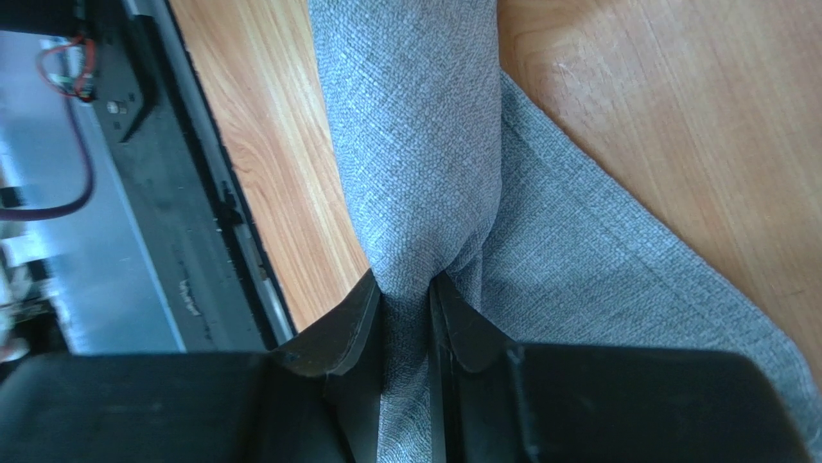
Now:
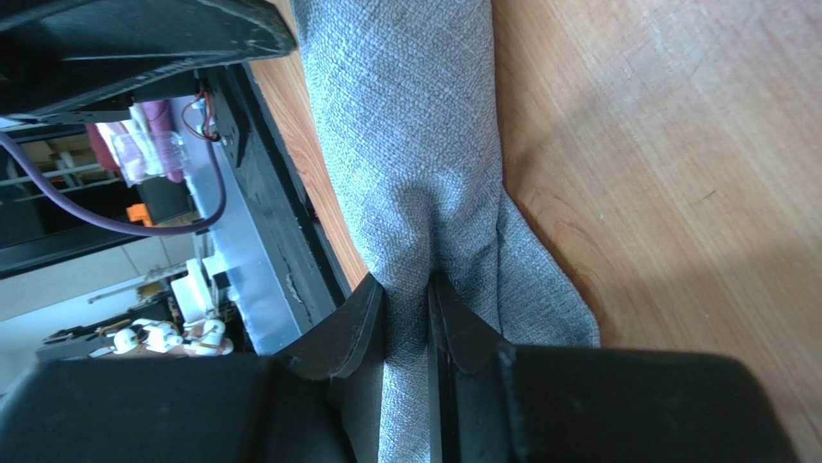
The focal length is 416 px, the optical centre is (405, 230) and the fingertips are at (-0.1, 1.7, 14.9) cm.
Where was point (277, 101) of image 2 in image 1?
[221, 81]
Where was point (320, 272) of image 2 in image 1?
[240, 285]
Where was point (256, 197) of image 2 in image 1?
[149, 184]
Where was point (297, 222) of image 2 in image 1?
[215, 224]
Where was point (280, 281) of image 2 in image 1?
[165, 287]
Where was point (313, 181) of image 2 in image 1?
[259, 183]
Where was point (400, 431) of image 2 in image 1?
out of view
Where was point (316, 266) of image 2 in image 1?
[236, 277]
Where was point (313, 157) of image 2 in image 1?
[269, 157]
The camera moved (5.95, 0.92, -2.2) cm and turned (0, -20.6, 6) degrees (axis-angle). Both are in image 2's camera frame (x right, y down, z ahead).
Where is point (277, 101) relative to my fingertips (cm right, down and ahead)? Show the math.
Match in image 1: (221, 81)
Lens distortion: small
Without the rotation = (221, 81) rotated by (0, 20.6, -6) degrees = (368, 105)
Disparity in x = 368 - 277 = 91 px
Pixels from centre = 368 - 405 = -37 px
Depth = (focal length · move right - pixels from centre · move ahead) / disparity = (416 · 5.95 - (-37) · (-2.2)) / 91 = (2475.2 - 81.4) / 91 = 2393.8 / 91 = 26.3 cm
Right of the camera = (x - centre x) · depth / focal length = (277 - 405) · 26.3 / 416 = -8.1 cm
Down from the camera = (y - centre y) · depth / focal length = (101 - 230) · 26.3 / 416 = -8.2 cm
From the fingertips = (right, down, depth) - fingertips = (-8.1, -8.2, 26.3) - (-0.1, 1.7, 14.9) = (-8.0, -9.9, 11.4) cm
Would closing now pinch that exact spot? no
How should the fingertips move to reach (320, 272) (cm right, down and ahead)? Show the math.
Match in image 1: (240, 285)
Lens distortion: small
Without the rotation = (240, 285) rotated by (0, 20.6, -6) degrees = (403, 289)
Disparity in x = 403 - 320 = 83 px
Pixels from centre = 403 - 405 = -2 px
Depth = (focal length · move right - pixels from centre · move ahead) / disparity = (416 · 5.95 - (-2) · (-2.2)) / 83 = (2475.2 - 4.4) / 83 = 2470.8 / 83 = 29.8 cm
Right of the camera = (x - centre x) · depth / focal length = (320 - 405) · 29.8 / 416 = -6.1 cm
Down from the camera = (y - centre y) · depth / focal length = (272 - 230) · 29.8 / 416 = 3.0 cm
From the fingertips = (right, down, depth) - fingertips = (-6.1, 3.0, 29.8) - (-0.1, 1.7, 14.9) = (-6.0, 1.3, 14.9) cm
Would closing now pinch that exact spot? no
